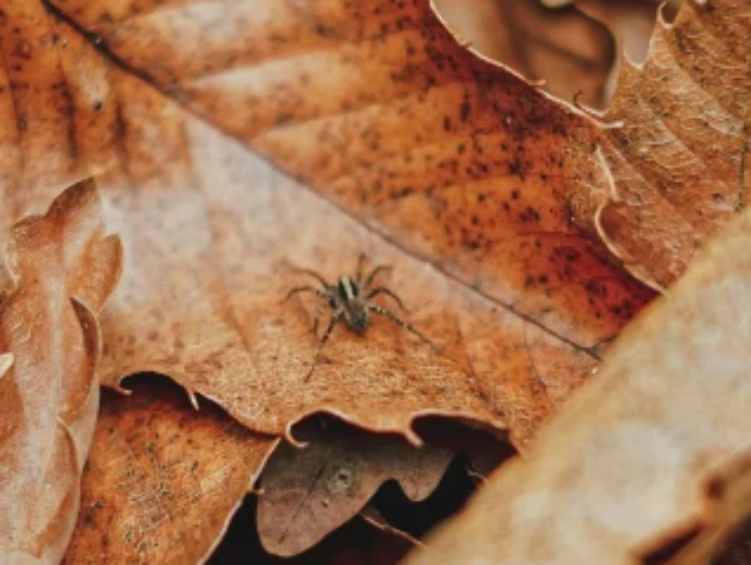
Query: what is distance of the spot at (405, 509) to the camera
[A] 312 mm
[B] 207 mm
Result: [B] 207 mm
Query: I want to know how far the small spider at (350, 301) is from the brown leaf at (3, 507).
[A] 84 mm
[B] 39 mm
[C] 57 mm
[D] 27 mm
Result: [B] 39 mm
Query: What's the straight distance from the spot at (681, 481) over to the spot at (405, 509)?
[A] 14 mm
[B] 89 mm
[C] 48 mm
[D] 26 mm
Result: [C] 48 mm
Query: Please tell me the depth of the small spider as seen from the camera.
[A] 664 mm
[B] 209 mm
[C] 373 mm
Result: [B] 209 mm
Query: How much extra distance from the camera does the spot at (397, 5) have compared with the spot at (681, 481)?
[A] 112 mm
[B] 53 mm
Result: [B] 53 mm
